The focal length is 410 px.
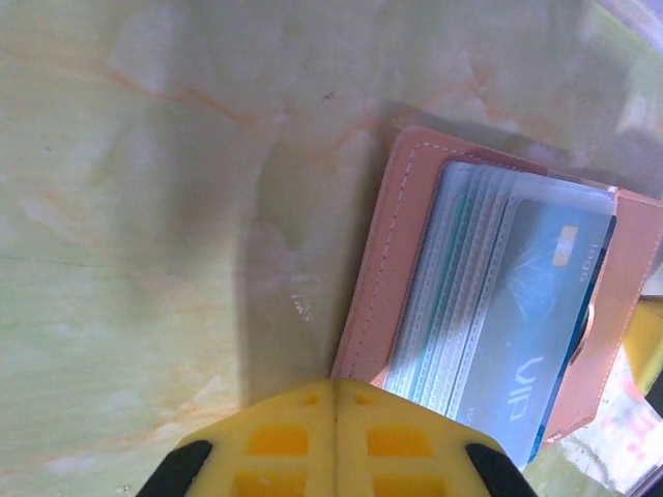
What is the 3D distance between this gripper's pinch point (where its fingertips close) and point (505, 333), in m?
0.04

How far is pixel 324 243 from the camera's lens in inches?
3.29

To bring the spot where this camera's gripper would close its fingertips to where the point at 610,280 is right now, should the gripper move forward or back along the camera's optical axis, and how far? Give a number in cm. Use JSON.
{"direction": "forward", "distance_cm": 5.8}

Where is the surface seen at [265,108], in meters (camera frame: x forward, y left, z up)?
(0.068, 0.011, 0.024)

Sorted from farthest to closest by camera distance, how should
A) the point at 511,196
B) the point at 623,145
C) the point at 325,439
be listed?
the point at 623,145 > the point at 511,196 > the point at 325,439

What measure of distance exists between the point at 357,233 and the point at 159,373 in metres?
0.05

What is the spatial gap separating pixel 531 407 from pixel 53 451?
0.12 metres

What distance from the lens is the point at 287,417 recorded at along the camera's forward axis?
2.86 inches

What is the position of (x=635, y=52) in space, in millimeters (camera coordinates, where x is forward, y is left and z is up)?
(132, -99, 64)

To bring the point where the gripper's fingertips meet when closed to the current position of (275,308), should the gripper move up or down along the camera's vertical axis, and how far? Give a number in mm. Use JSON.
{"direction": "up", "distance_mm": 18}

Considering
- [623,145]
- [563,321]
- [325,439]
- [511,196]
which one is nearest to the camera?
[325,439]

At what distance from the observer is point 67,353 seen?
62mm

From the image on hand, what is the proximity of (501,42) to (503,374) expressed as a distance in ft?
0.27

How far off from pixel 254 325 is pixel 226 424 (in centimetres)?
1.8

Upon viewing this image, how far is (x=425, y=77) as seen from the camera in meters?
0.09

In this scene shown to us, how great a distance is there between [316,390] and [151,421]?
3.1cm

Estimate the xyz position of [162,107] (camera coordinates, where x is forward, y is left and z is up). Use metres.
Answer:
(0.060, 0.025, 0.021)

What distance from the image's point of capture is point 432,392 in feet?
0.32

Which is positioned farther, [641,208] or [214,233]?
[641,208]

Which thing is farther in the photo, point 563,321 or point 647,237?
point 647,237

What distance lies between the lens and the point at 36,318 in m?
0.06

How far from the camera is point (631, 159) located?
0.506ft

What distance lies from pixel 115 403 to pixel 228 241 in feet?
0.11

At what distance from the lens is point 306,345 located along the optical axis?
8.9cm

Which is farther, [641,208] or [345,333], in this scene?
[641,208]

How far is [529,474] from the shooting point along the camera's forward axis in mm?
192

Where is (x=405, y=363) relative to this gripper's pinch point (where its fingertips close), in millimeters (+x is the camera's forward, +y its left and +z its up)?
(1, -16, 2)
